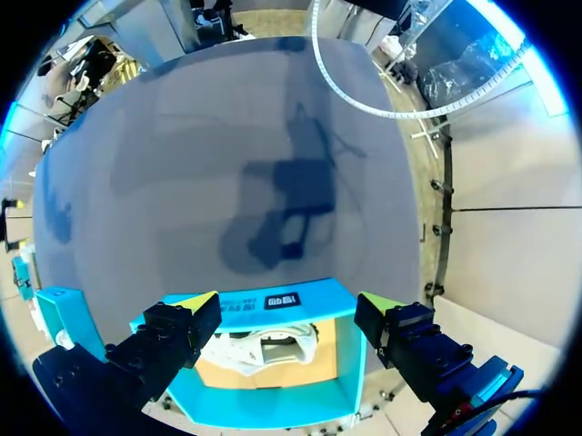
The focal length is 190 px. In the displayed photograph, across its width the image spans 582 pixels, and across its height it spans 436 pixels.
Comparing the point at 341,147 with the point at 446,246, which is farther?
the point at 446,246

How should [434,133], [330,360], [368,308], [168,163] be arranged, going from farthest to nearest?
[434,133] > [330,360] > [168,163] > [368,308]

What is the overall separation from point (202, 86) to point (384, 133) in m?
0.445

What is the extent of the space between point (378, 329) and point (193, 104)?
49.1cm

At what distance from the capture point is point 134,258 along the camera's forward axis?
0.331 meters

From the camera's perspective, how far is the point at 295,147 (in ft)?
1.178

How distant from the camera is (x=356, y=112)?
1.214 feet

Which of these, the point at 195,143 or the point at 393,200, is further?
the point at 393,200

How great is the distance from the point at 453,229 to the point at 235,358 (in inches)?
64.39

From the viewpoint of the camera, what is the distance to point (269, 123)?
1.162 ft

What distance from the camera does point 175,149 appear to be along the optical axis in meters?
0.338

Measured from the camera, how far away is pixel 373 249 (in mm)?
375

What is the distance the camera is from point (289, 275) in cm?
36.1

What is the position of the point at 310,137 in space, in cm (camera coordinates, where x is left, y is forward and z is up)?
(-4.2, 36.2, 17.1)

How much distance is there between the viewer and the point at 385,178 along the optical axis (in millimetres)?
377

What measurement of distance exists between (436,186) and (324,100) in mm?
1379

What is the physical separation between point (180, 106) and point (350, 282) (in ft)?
1.805

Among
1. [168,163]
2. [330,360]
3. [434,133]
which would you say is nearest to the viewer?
[168,163]

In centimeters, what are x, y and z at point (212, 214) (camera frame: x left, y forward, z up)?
(14.8, 34.7, 1.4)

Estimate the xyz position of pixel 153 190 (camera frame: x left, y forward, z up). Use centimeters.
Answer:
(29.4, 33.5, 6.9)

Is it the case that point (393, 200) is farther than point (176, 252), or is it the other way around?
point (393, 200)

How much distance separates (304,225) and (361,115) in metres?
0.286

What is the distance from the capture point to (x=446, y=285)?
1.118 meters
